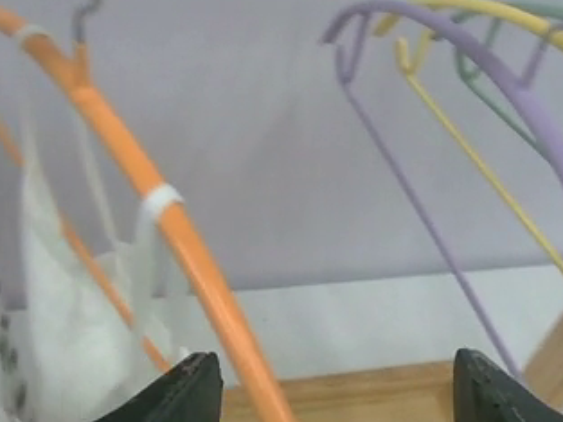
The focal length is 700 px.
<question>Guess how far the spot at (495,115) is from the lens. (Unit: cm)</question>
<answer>I'd say 73.7 centimeters.</answer>
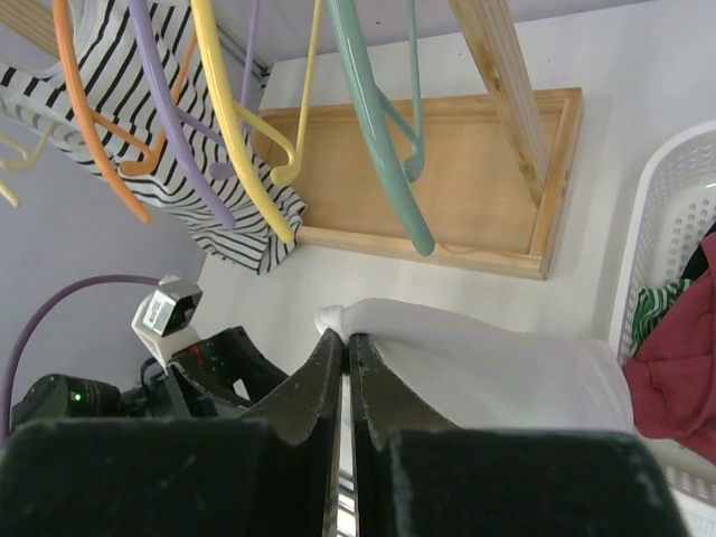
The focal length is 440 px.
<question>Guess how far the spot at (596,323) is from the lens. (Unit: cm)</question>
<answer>I'd say 49.4 centimeters.</answer>
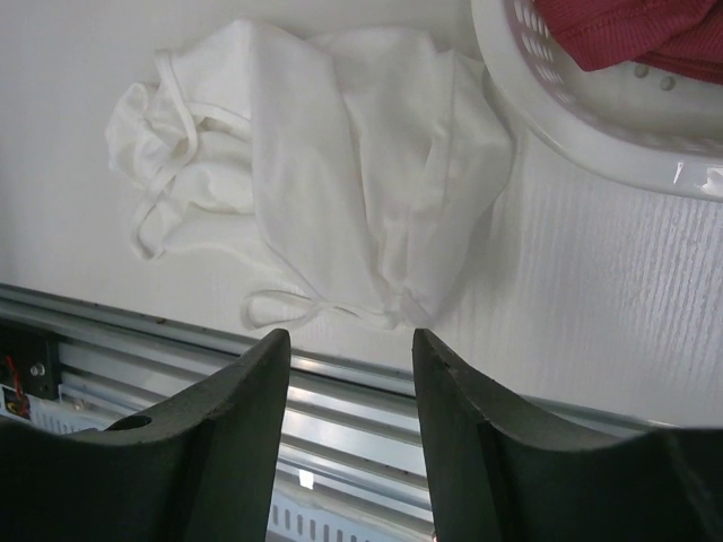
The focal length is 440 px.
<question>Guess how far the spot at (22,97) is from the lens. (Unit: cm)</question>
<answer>I'd say 37.6 centimeters.</answer>
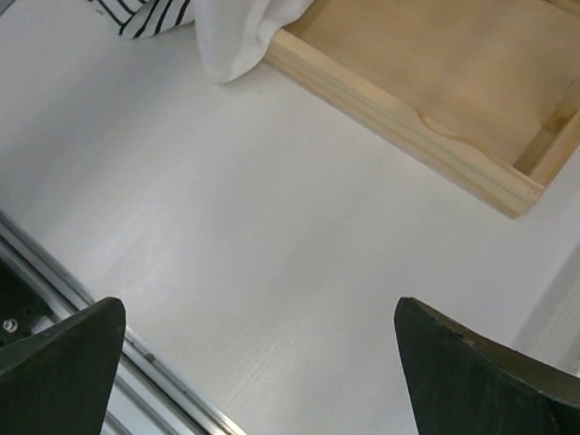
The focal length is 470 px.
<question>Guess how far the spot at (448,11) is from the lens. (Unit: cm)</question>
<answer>I'd say 51.1 centimeters.</answer>
